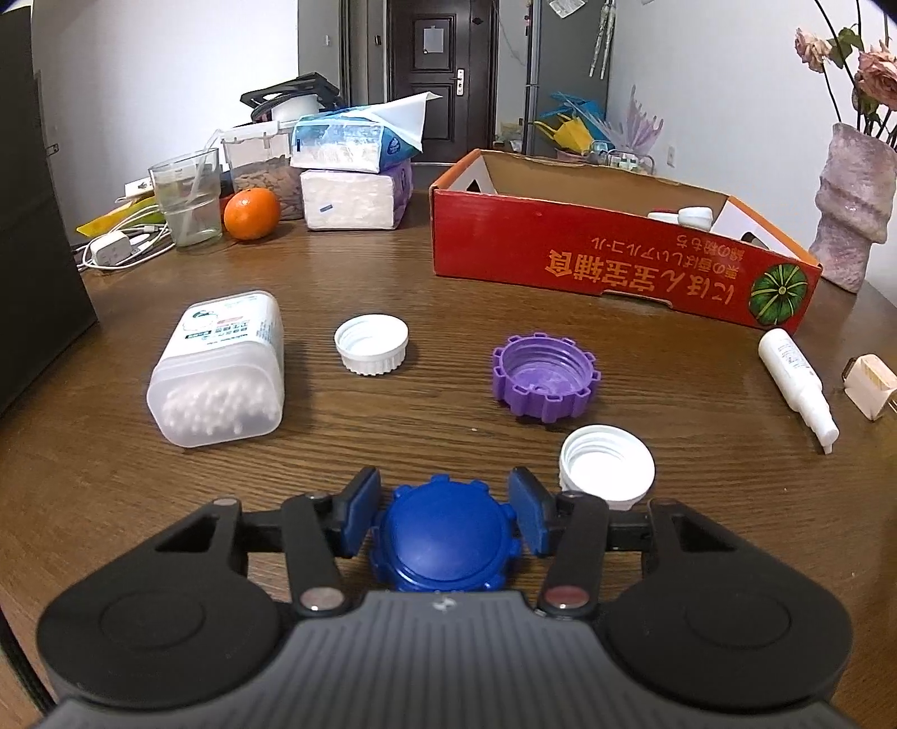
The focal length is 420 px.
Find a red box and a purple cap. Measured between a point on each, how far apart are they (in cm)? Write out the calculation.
Red box: pixel (616, 252), depth ≈ 27.7 cm
Purple cap: pixel (546, 375), depth ≈ 20.6 cm
Gap in the image plane ≈ 11.5 cm
Depth gap = 27.7 - 20.6 = 7.1 cm
Straight-line distance = √(gap in the image plane² + depth gap²) = √(11.5² + 7.1²) = 13.5 cm
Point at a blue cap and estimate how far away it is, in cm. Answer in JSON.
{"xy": [445, 541], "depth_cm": 12.5}
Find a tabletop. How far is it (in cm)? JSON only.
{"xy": [447, 285], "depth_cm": 31.2}
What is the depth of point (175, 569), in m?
0.058
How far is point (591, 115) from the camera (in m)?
2.042
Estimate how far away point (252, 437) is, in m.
0.190
